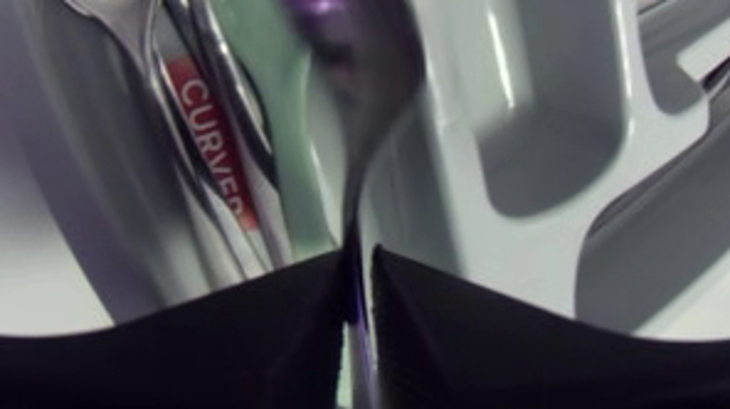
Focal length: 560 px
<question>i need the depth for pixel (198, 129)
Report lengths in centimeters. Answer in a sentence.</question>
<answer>The camera is separated from pixel (198, 129) by 11.4 cm.</answer>
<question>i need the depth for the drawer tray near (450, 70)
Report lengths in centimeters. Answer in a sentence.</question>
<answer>The camera is separated from the drawer tray near (450, 70) by 9.9 cm.</answer>
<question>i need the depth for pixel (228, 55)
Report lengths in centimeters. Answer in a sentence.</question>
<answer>The camera is separated from pixel (228, 55) by 10.9 cm.</answer>
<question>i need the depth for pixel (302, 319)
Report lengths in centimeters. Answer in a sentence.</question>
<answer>The camera is separated from pixel (302, 319) by 6.6 cm.</answer>
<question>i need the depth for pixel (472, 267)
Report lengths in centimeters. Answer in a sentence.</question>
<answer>The camera is separated from pixel (472, 267) by 11.9 cm.</answer>
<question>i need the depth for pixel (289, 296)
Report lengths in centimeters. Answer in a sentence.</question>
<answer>The camera is separated from pixel (289, 296) by 7.5 cm.</answer>
